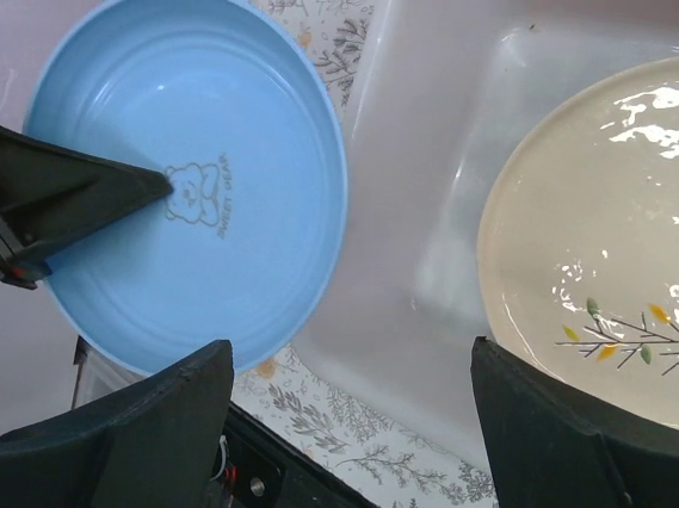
Measured against the claw, the blue plate located at (195, 90) lies left.
The camera is separated from the cream plate located at (609, 235) by 262 mm.
Measured against the claw, the cream plate located at (609, 235) lies right.
